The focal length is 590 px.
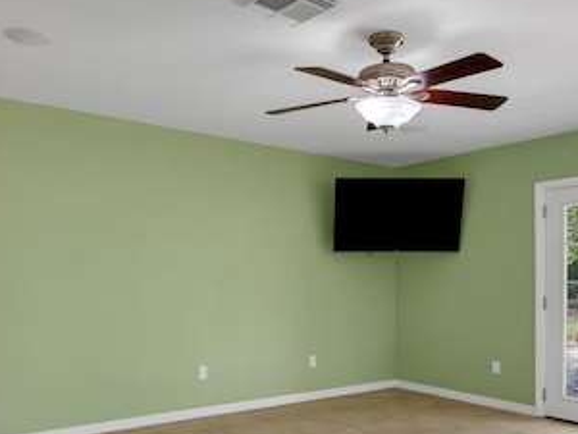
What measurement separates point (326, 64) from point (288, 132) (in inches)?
61.7

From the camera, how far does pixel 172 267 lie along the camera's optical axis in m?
4.95

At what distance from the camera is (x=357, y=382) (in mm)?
6140

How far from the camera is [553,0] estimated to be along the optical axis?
2861 millimetres

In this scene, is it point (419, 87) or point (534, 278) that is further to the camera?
point (534, 278)

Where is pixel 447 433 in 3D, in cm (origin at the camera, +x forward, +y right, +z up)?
(452, 125, -170)

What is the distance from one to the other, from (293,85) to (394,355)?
362 centimetres

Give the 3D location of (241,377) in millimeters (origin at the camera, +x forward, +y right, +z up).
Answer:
(5296, -431, -1469)

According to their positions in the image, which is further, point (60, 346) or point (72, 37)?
point (60, 346)

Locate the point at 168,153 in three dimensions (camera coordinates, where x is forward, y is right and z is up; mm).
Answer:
(5019, -997, 506)

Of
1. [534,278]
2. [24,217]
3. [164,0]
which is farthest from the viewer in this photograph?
[534,278]

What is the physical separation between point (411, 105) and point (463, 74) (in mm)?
416

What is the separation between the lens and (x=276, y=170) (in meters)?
5.73

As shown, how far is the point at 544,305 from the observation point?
5.19m

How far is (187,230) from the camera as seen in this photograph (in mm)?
5069

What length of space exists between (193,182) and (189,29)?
2116mm

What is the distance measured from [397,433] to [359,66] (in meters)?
2.75

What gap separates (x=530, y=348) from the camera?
519 centimetres

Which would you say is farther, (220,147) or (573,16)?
(220,147)

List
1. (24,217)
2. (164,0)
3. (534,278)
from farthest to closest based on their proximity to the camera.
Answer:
1. (534,278)
2. (24,217)
3. (164,0)

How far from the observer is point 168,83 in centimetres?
398

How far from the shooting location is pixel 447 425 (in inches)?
188

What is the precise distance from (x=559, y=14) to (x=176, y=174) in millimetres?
3095
